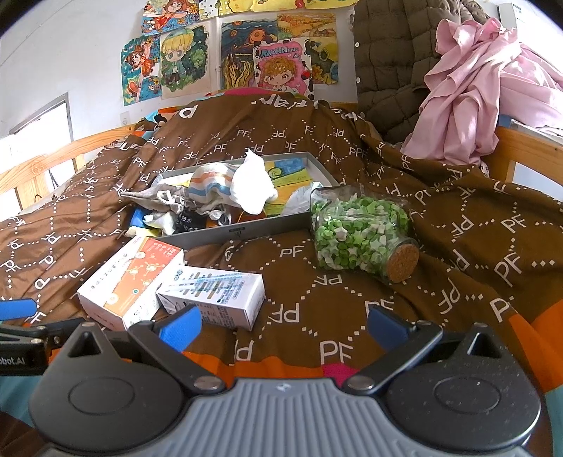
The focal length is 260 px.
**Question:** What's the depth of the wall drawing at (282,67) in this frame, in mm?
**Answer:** 948

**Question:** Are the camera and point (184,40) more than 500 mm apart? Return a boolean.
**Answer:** True

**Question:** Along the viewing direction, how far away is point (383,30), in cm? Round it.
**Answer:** 56

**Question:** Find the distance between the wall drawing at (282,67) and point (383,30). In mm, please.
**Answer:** 517

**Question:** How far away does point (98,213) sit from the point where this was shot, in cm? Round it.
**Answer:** 39

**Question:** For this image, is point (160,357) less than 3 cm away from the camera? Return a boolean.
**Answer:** False

